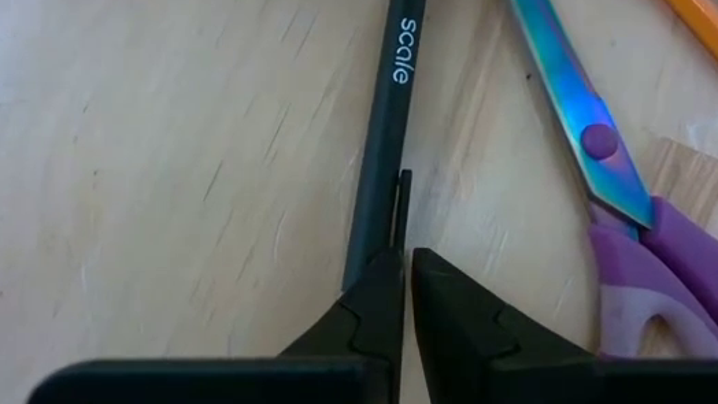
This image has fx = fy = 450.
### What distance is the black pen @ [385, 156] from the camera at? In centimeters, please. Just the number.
11.2

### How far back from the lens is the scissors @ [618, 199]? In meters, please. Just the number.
0.117

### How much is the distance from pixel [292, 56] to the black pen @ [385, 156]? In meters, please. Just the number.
0.038

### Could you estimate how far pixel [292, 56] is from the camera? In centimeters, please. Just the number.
11.9

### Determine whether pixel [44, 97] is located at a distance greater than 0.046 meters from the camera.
yep

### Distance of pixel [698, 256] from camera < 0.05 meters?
nope

